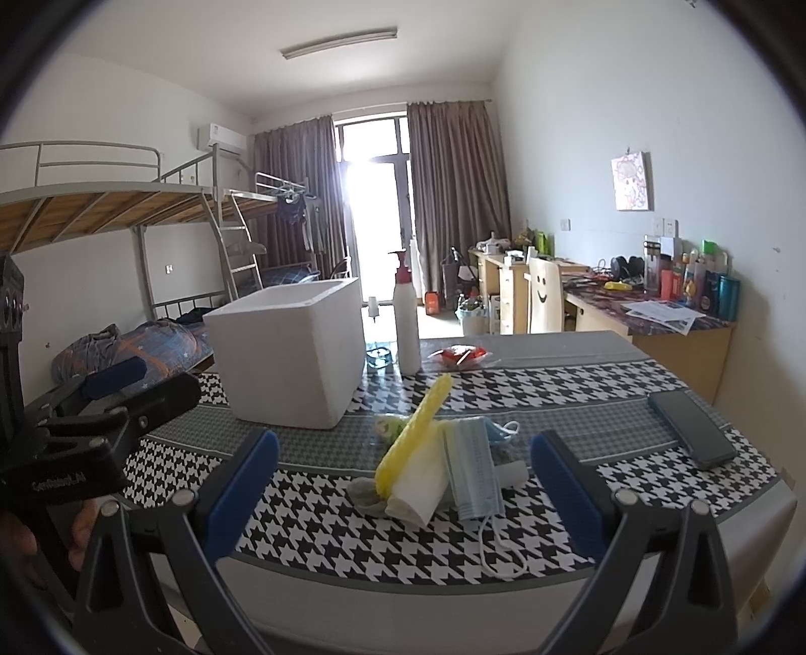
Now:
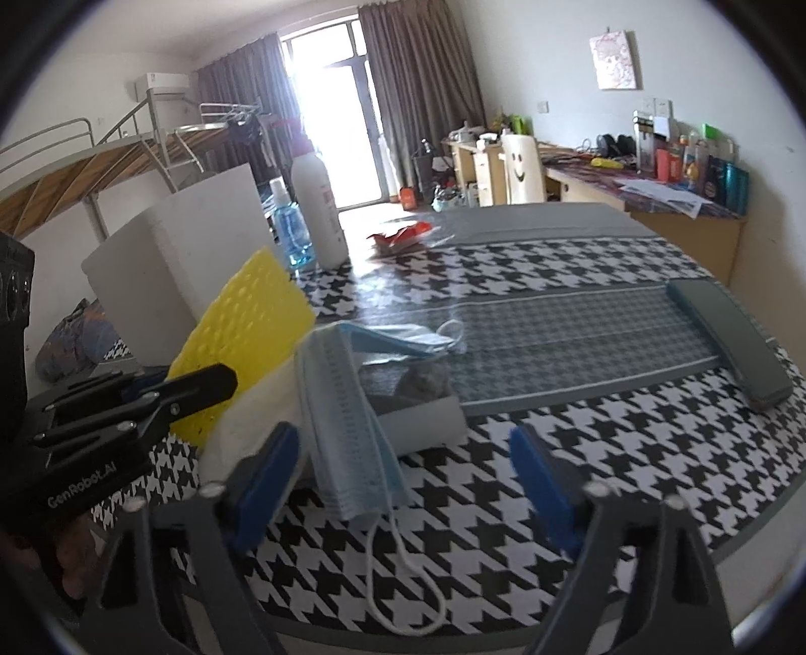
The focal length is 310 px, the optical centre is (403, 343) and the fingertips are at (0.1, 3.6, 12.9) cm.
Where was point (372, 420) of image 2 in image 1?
[493, 465]
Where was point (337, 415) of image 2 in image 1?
[473, 462]
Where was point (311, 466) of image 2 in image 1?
[450, 491]
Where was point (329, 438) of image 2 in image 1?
[468, 473]
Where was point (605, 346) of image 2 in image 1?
[602, 438]
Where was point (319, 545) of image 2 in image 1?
[447, 541]
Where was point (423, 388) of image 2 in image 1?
[503, 456]
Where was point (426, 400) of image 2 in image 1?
[506, 462]
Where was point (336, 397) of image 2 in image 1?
[474, 453]
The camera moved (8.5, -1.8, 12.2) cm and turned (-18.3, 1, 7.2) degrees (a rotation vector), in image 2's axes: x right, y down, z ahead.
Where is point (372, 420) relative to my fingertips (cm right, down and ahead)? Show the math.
Match in image 1: (493, 465)
Lens distortion: too large to triangulate
Depth by eye ≈ 11.6 cm
Right of the camera = (x - centre x) * depth / focal length = (372 - 403) * 11.6 / 310 = -1.2 cm
Down from the camera = (y - centre y) * depth / focal length = (420 - 343) * 11.6 / 310 = 2.9 cm
From the fingertips = (right, down, depth) - fingertips = (-1.2, 2.9, 11.6) - (0.1, 3.6, 12.9) = (-1.3, -0.7, -1.3) cm
Would the fingertips close on that exact spot? maybe
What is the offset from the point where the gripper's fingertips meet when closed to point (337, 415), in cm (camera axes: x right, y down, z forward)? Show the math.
Match in image 1: (473, 462)
Lens distortion: too large to triangulate
Depth by eye ≈ 11.5 cm
Right of the camera = (x - centre x) * depth / focal length = (337 - 403) * 11.5 / 310 = -2.4 cm
Down from the camera = (y - centre y) * depth / focal length = (415 - 343) * 11.5 / 310 = 2.7 cm
From the fingertips = (right, down, depth) - fingertips = (-2.4, 2.7, 11.5) - (0.1, 3.6, 12.9) = (-2.5, -0.9, -1.4) cm
Would the fingertips close on that exact spot? maybe
